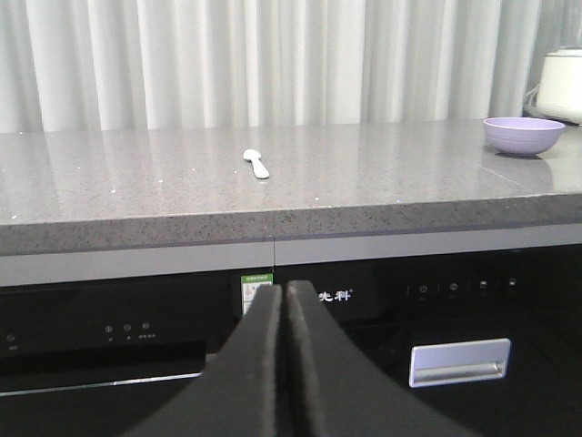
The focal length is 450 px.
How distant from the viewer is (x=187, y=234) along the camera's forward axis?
1.898 feet

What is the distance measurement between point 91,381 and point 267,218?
33.9 centimetres

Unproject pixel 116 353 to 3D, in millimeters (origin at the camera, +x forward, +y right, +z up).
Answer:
(623, -227, -214)

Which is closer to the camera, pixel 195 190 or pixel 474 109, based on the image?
pixel 195 190

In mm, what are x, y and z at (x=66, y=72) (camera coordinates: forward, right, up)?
(1129, -536, 315)

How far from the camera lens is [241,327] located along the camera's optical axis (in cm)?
9.3

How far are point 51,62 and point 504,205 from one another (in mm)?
1045

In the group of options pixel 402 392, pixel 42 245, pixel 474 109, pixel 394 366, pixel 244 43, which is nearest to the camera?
pixel 402 392

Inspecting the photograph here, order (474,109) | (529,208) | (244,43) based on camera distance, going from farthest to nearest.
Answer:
(474,109), (244,43), (529,208)

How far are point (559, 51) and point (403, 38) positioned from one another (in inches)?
15.34

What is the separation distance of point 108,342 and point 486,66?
3.690 ft

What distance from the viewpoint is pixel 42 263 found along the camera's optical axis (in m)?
0.57

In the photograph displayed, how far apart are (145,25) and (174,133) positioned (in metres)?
0.26

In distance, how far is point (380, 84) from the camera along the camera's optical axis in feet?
3.99

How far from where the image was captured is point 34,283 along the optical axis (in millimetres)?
575

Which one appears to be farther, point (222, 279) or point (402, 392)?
point (222, 279)

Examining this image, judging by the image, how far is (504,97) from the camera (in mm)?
1280

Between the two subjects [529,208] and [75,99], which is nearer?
[529,208]

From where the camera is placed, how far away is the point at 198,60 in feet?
3.71

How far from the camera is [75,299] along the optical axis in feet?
1.93

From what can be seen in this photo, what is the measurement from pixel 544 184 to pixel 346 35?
664 mm

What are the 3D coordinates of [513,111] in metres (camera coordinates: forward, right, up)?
(1.274, 0.652, 0.244)

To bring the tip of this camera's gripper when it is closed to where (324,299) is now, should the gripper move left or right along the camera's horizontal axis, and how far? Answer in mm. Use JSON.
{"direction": "right", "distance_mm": 61}

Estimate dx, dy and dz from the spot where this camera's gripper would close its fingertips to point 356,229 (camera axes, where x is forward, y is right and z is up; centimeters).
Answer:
(48.5, 10.2, -1.2)

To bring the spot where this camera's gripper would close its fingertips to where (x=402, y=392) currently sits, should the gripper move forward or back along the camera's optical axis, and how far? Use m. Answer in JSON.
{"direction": "back", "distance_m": 0.049}

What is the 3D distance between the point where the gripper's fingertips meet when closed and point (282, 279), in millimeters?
512

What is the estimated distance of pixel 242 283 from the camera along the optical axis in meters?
0.62
